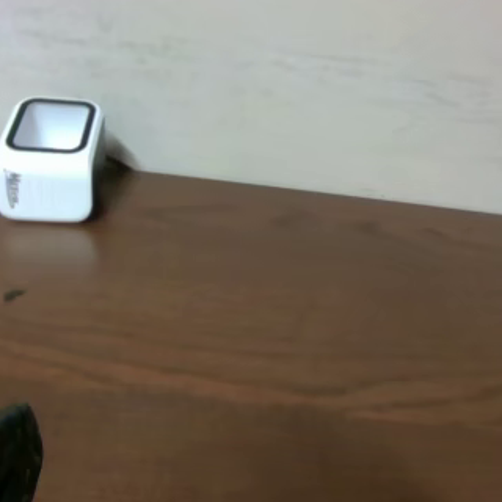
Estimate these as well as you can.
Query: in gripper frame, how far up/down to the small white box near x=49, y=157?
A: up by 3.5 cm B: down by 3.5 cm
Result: B
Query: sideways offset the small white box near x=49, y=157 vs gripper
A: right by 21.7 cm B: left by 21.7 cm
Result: B
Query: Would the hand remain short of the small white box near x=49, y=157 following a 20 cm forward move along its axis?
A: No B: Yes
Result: B
